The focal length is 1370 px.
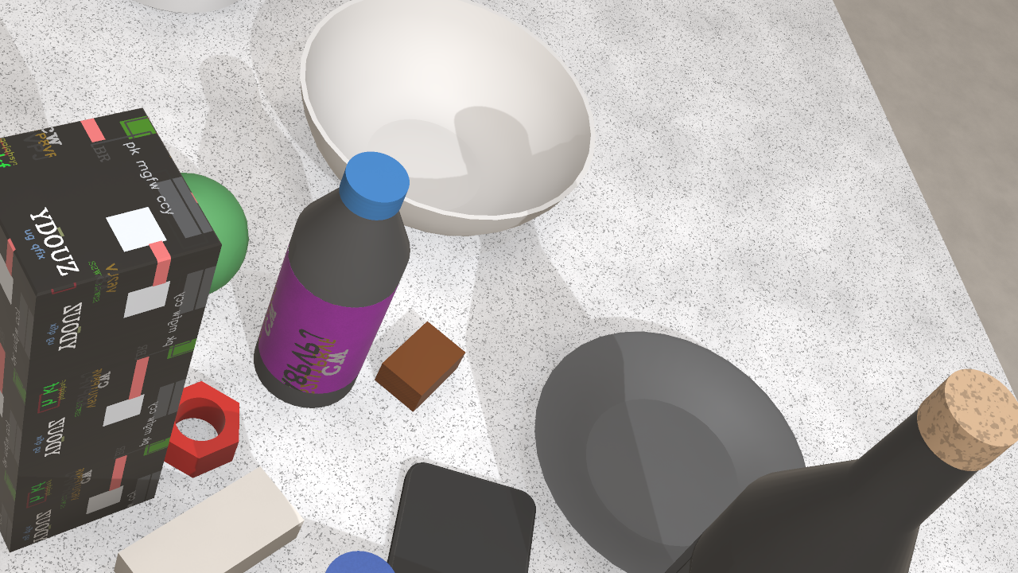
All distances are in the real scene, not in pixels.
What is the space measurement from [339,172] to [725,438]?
0.886 ft

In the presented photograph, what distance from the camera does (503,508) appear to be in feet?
2.366

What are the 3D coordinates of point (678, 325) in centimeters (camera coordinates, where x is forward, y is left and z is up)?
(84.8, -10.4, -2.4)

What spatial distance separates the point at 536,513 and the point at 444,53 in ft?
1.020

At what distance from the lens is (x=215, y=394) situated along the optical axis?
2.268ft

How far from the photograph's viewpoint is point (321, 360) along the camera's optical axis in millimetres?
693

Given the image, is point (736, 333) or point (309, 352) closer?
point (309, 352)

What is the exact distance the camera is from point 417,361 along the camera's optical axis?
747 millimetres

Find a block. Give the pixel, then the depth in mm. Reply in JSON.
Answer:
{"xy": [419, 366], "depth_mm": 746}

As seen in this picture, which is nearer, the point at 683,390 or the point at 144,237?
the point at 144,237

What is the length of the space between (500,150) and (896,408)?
0.981 feet

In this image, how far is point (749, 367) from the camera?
0.847 m

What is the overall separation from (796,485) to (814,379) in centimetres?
34.3

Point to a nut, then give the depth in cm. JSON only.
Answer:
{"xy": [215, 415], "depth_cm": 69.5}

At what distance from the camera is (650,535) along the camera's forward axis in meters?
0.746

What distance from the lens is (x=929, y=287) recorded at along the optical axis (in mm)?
944

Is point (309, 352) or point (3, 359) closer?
point (3, 359)

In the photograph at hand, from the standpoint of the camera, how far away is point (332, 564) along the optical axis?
52.9cm

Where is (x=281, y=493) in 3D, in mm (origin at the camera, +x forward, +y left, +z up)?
(672, 111, -101)
